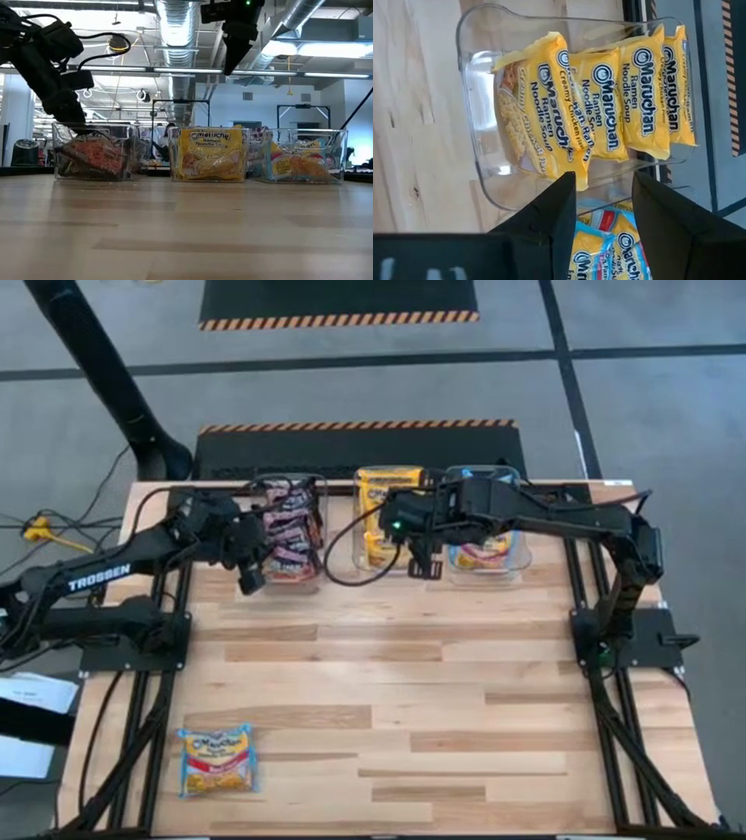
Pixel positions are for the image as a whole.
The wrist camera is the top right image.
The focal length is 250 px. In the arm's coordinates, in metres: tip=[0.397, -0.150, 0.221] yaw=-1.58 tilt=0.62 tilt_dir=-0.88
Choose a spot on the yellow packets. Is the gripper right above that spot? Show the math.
Yellow packets: pixel (593, 106)
Going straight down, the gripper lands at: (499, 158)
Error right in the picture ≈ 0.087 m
Error up in the picture ≈ 0.059 m
Picture right, in the arm's axes = (cos(yaw), sin(yaw)) = (cos(-1.58), sin(-1.58)) = (-0.009, -1.000)
Picture up, in the arm's axes = (-sin(yaw), cos(yaw)) = (1.000, -0.009)
Move = error right × picture right + error up × picture up = 0.087 × (-0.009, -1.000) + 0.059 × (1.000, -0.009) = (0.058, -0.088) m
New position = tip + move = (0.397, -0.150) + (0.058, -0.088) = (0.455, -0.238) m
Length of the move = √(0.058² + (-0.088)²) = 0.105 m
Lined up (within 0.02 m)? 0.105 ≥ 0.02, so no
